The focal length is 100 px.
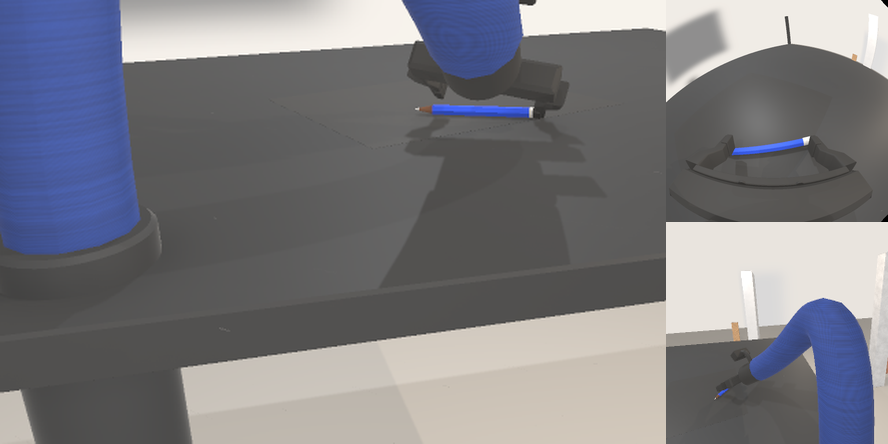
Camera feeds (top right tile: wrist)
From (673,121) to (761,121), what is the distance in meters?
0.292

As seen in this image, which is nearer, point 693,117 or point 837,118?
point 837,118

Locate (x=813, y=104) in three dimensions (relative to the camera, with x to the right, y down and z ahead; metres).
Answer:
(0.064, -0.011, 0.161)

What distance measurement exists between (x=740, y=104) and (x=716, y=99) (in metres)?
0.085

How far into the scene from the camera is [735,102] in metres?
0.188

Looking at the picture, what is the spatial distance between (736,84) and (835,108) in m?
0.242

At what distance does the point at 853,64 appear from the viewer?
299mm

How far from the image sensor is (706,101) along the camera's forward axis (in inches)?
8.22

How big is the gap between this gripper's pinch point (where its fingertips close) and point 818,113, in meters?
0.092

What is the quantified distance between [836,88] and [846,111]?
0.071 m

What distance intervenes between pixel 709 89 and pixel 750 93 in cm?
17.7

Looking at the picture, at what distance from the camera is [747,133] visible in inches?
5.30

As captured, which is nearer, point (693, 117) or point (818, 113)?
point (818, 113)

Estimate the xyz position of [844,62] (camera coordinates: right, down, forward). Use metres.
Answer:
(0.297, -0.210, 0.315)

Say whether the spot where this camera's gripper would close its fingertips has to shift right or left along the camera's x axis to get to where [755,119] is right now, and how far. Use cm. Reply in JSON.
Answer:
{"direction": "left", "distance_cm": 2.8}

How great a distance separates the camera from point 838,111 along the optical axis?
0.145 metres

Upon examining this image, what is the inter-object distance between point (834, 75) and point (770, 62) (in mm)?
225

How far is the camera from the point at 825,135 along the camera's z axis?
120mm

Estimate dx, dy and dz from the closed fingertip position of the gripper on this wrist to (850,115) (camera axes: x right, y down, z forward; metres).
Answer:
(0.134, -0.029, 0.032)

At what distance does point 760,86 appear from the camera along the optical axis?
21.7 cm

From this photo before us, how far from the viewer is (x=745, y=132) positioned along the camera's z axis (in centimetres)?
13.6

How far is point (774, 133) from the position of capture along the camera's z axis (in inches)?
5.18

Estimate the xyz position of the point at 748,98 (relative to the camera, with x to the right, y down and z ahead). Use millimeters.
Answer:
(-58, -25, 191)
